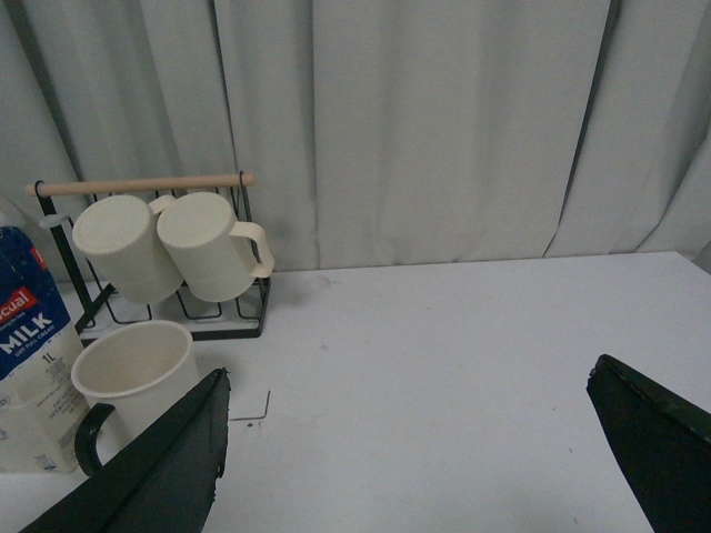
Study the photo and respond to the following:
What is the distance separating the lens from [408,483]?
35.7 cm

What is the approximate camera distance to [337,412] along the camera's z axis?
42.3 cm

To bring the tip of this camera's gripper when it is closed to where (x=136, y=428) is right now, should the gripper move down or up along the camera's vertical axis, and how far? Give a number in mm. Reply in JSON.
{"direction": "down", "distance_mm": 103}

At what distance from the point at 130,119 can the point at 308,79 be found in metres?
0.209

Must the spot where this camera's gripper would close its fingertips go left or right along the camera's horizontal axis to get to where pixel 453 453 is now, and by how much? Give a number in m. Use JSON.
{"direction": "right", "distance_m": 0.077}

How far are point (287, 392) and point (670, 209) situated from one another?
0.577 metres

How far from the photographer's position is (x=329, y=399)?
0.438m

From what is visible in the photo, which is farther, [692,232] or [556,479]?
[692,232]

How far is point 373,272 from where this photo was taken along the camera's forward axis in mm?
649

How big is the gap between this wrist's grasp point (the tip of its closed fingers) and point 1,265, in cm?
31.8

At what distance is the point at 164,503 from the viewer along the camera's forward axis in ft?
0.236

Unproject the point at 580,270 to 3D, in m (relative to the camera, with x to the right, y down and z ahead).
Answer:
(0.326, -0.002, 0.640)

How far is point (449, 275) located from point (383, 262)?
3.81 inches

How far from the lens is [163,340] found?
40.9cm

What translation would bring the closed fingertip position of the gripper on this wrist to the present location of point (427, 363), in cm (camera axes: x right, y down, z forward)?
(6.9, 7.7, 38.0)

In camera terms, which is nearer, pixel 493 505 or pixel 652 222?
pixel 493 505

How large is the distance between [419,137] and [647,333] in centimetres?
35.5

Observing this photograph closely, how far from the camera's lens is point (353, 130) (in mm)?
516

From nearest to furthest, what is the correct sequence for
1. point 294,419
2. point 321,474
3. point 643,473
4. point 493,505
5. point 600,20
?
point 643,473
point 493,505
point 321,474
point 294,419
point 600,20

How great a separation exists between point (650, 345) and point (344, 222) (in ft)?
1.289

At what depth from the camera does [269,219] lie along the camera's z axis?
590mm

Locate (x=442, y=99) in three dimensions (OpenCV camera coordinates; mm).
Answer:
(99, -198, 505)

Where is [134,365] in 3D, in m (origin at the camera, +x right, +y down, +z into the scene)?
(-0.208, 0.089, 0.414)

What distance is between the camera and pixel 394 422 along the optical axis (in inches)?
16.22

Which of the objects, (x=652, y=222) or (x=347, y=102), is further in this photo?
(x=652, y=222)

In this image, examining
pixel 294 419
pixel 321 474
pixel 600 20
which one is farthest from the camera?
pixel 600 20

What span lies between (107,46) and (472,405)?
521mm
